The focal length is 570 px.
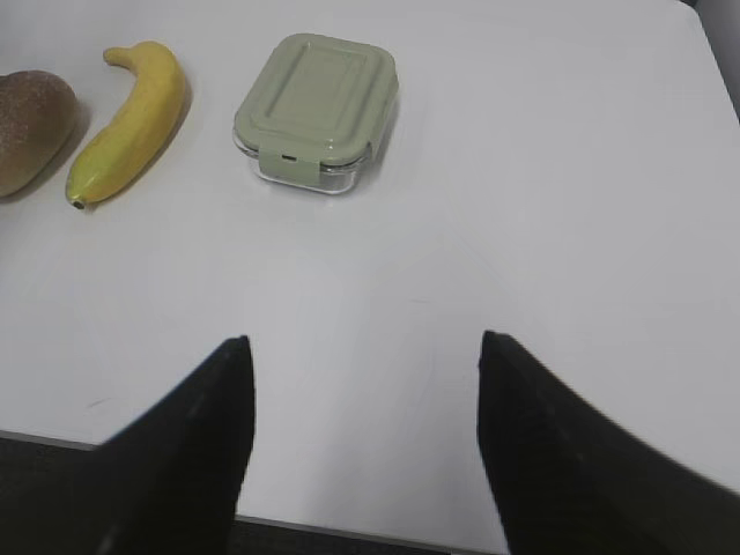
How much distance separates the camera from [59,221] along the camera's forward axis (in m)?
0.426

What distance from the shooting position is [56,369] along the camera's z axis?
1.181 feet

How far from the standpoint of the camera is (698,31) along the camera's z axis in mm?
605

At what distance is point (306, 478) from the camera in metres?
0.330

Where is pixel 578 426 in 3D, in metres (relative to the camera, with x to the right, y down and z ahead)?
(0.030, 0.025, 0.083)

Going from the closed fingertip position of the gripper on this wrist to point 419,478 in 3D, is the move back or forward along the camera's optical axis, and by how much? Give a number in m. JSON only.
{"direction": "forward", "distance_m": 0.211}

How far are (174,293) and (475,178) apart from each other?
0.252 metres

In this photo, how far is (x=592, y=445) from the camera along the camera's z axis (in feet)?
0.256

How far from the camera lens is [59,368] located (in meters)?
0.361

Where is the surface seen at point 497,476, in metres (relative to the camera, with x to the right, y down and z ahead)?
(0.024, 0.042, 0.108)

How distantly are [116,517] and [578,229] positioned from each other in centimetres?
42.8

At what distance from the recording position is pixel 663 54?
1.895 ft

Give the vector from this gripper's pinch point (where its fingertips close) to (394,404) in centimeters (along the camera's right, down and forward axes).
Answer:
(1.5, 6.8, 23.5)

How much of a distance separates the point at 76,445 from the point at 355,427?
0.164m

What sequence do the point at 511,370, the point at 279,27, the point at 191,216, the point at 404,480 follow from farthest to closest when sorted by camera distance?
the point at 279,27
the point at 191,216
the point at 404,480
the point at 511,370

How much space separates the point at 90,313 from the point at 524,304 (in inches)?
11.69

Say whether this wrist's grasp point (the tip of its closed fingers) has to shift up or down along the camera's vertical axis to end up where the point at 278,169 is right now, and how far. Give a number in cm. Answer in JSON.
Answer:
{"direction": "up", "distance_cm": 8.9}

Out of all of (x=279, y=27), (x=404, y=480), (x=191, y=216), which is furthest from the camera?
(x=279, y=27)

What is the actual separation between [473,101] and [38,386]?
16.22 inches

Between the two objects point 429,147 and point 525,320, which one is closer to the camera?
point 525,320

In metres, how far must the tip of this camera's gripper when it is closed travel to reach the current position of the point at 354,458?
0.235

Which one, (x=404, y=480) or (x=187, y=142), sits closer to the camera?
(x=404, y=480)

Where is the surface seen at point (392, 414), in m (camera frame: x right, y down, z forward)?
(0.012, 0.098, 0.352)

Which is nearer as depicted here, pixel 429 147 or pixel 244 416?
pixel 244 416

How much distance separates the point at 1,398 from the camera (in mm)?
348

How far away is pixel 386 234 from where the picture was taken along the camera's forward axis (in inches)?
17.04

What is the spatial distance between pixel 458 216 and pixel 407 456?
0.623 feet
